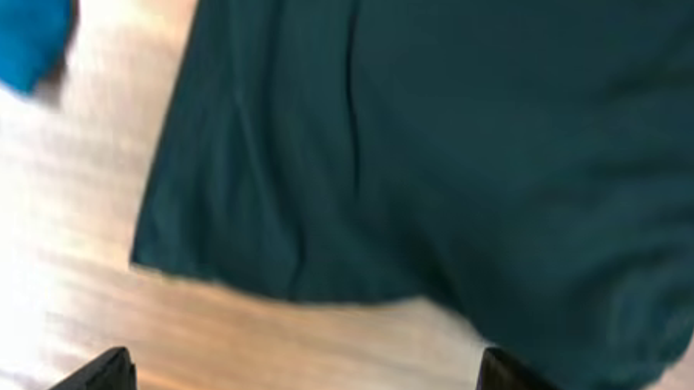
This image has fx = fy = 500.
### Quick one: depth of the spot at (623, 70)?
The spot at (623, 70) is at a depth of 38.3 cm.

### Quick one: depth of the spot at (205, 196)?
The spot at (205, 196) is at a depth of 31.9 cm.

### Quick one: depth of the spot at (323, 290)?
The spot at (323, 290) is at a depth of 34.8 cm.

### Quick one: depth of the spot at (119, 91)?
The spot at (119, 91) is at a depth of 30.2 cm.

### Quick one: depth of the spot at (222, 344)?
The spot at (222, 344) is at a depth of 34.4 cm.

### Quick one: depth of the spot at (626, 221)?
The spot at (626, 221) is at a depth of 40.1 cm.

